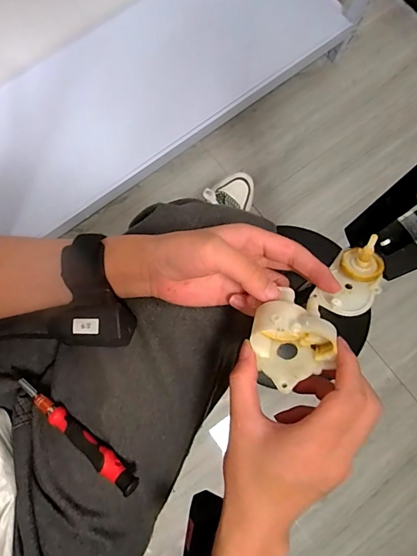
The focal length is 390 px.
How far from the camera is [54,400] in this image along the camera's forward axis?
349 millimetres

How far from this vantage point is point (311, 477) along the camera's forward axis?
0.24 m

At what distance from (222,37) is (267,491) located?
103.4 cm

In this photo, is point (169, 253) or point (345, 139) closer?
point (169, 253)

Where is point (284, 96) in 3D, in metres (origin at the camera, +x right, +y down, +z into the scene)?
(0.220, -0.538, 1.182)

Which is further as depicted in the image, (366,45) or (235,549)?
(366,45)

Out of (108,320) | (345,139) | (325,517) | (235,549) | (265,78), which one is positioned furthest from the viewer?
(345,139)

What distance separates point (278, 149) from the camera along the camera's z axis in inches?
44.30

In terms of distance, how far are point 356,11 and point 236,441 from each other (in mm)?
1208

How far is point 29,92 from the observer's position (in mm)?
968

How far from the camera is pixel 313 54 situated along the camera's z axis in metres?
1.06

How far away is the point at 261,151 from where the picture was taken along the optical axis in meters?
1.12

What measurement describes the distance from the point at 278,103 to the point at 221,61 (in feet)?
0.85

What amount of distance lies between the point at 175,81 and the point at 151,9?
0.21 meters

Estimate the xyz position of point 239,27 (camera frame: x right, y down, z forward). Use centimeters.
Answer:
(7.4, -63.1, 100.0)

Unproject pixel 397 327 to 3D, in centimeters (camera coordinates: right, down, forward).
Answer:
(48.1, 12.8, 103.1)

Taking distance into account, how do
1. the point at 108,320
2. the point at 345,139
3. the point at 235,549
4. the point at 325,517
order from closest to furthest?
the point at 235,549 < the point at 108,320 < the point at 325,517 < the point at 345,139

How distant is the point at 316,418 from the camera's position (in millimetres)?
246

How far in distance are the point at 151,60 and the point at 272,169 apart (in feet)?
1.38

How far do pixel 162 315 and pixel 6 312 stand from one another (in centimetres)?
14.1

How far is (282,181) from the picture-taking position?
1088 millimetres

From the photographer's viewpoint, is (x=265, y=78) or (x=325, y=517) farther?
(x=265, y=78)

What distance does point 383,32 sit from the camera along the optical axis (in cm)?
125.1
